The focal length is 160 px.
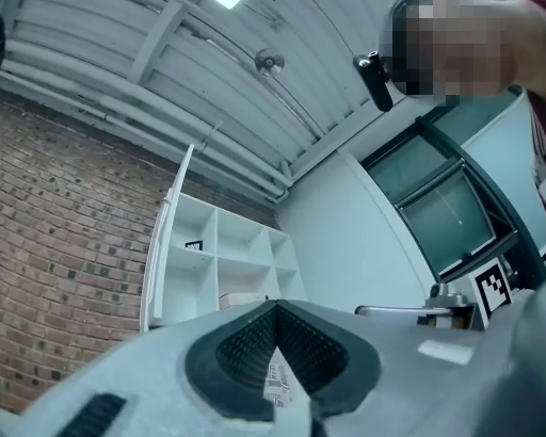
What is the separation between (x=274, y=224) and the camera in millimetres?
1920

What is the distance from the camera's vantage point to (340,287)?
3.976 feet

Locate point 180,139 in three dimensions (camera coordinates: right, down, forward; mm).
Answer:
(-715, -628, 1085)

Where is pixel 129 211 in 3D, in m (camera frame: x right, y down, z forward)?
(-0.880, -0.050, 0.790)

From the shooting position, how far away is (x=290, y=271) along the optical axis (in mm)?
1174

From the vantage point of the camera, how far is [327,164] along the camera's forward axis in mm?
1740

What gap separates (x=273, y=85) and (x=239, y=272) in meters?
1.591

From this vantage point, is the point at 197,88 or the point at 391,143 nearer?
the point at 197,88

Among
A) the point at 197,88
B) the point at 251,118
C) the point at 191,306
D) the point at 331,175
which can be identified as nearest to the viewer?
the point at 191,306

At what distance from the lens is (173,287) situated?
716 millimetres

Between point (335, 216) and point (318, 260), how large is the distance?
44.4 cm

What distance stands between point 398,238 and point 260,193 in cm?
137.2

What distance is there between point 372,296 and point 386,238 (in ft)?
1.506

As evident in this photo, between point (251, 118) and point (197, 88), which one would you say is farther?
point (251, 118)

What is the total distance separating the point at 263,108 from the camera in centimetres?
139.7

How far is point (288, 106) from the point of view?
142.2 centimetres

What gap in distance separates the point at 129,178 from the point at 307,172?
1785 millimetres

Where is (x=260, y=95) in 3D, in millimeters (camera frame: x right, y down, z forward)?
(-109, -1150, 1295)

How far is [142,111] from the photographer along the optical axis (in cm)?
85.5

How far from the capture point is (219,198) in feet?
4.776

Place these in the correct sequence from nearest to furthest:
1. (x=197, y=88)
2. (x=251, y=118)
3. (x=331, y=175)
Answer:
(x=197, y=88) < (x=251, y=118) < (x=331, y=175)

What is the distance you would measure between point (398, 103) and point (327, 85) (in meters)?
0.807

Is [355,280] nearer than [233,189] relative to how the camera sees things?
Yes
